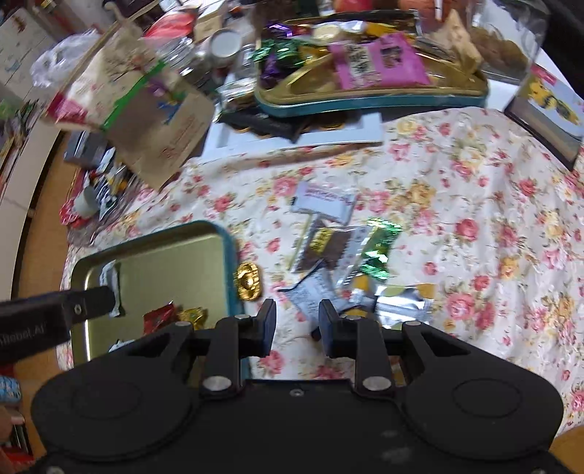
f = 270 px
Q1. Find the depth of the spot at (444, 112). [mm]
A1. The depth is 254 mm.

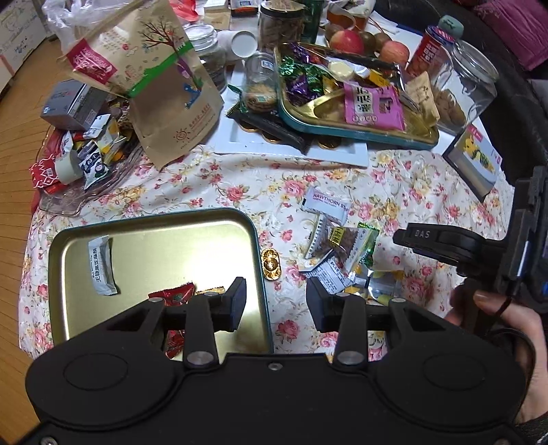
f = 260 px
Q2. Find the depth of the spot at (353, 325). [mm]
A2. The depth is 77 mm.

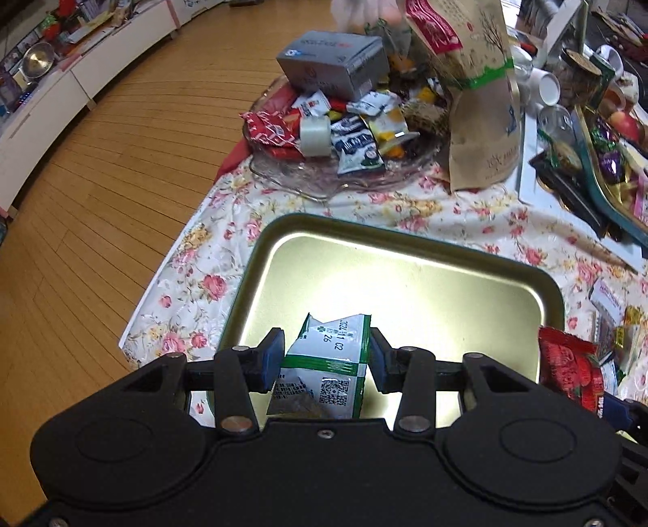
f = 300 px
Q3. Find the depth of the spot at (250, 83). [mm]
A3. The depth is 920 mm.

